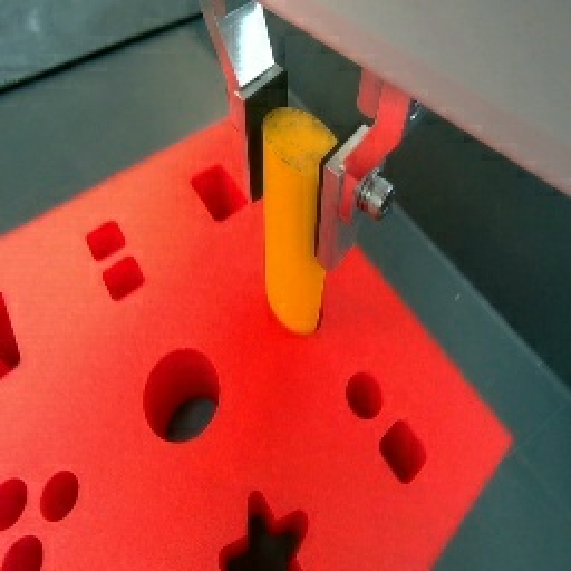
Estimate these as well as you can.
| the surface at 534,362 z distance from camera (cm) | 24.1 |
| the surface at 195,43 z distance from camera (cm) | 38.2 |
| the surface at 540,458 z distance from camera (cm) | 21.3 |
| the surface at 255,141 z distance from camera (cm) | 13.5 |
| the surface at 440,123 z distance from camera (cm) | 25.6 |
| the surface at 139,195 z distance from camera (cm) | 21.7 |
